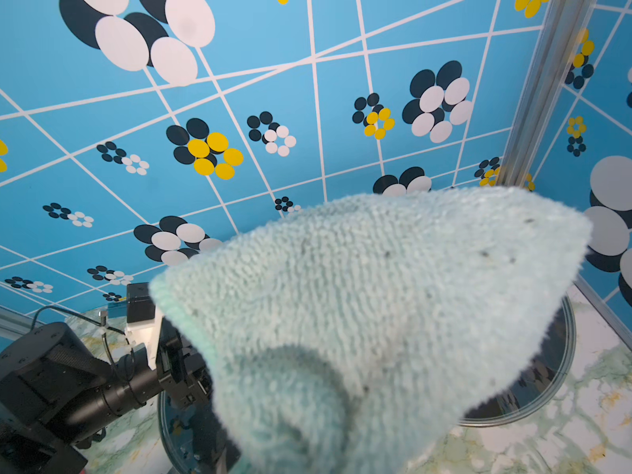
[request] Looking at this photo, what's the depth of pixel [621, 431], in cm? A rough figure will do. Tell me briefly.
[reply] The estimated depth of pixel [621, 431] from the camera is 34cm.
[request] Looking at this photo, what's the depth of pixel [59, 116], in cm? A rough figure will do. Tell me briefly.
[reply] The estimated depth of pixel [59, 116] from the camera is 38cm.
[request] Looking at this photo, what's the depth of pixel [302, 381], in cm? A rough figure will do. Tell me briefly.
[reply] The estimated depth of pixel [302, 381] from the camera is 6cm.
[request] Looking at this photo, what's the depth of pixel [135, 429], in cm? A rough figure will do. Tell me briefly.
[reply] The estimated depth of pixel [135, 429] from the camera is 48cm.
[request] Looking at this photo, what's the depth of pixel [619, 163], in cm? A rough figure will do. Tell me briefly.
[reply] The estimated depth of pixel [619, 163] from the camera is 37cm.
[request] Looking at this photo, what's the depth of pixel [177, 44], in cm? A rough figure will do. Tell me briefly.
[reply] The estimated depth of pixel [177, 44] from the camera is 35cm.
